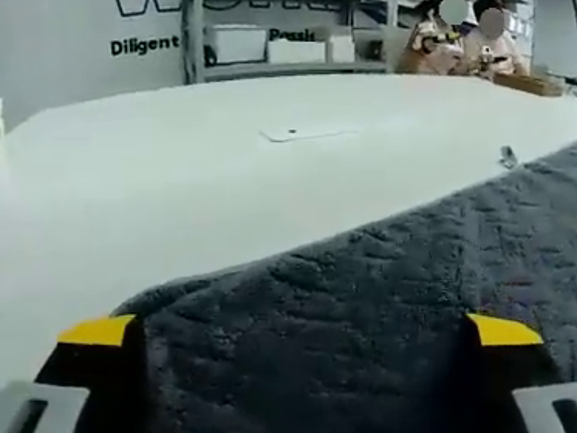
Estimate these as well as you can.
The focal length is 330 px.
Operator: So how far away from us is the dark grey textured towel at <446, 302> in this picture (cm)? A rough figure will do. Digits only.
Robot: 13
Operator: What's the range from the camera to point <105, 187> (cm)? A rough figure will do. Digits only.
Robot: 24
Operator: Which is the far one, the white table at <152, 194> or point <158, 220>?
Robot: white table at <152, 194>
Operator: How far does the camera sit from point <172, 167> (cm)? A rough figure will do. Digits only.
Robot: 28
